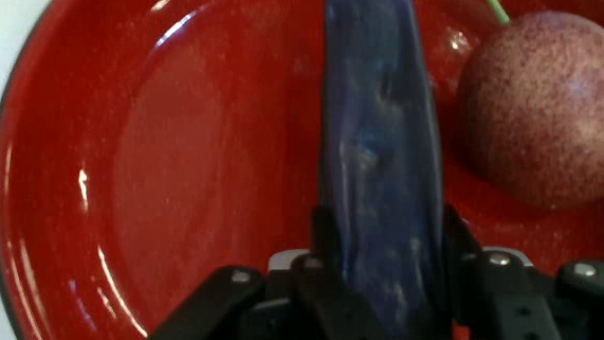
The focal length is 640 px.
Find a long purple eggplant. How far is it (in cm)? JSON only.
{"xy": [377, 111], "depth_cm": 17.6}
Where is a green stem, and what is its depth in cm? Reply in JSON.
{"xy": [495, 2], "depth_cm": 22.7}
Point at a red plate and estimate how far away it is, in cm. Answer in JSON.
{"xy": [140, 143], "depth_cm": 25.9}
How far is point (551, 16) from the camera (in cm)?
21.0
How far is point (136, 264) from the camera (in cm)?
24.4
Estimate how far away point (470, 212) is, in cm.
24.4
